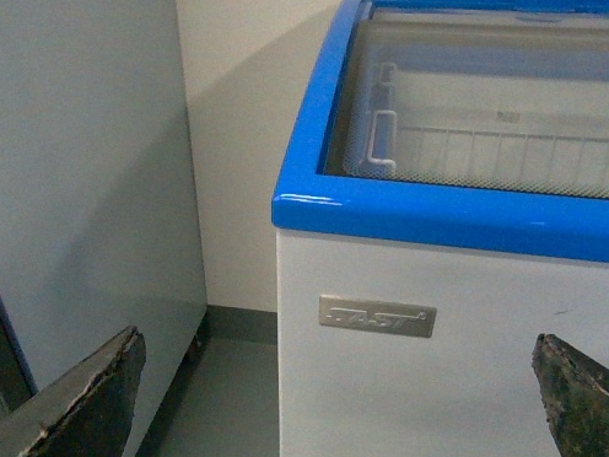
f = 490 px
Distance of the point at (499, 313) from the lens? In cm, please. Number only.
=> 29.7
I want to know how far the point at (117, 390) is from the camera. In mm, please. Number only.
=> 85
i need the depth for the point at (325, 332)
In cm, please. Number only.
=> 32.6
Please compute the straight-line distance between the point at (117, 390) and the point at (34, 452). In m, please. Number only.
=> 0.022
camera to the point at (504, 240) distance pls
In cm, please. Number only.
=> 26.8
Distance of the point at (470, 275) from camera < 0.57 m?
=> Yes
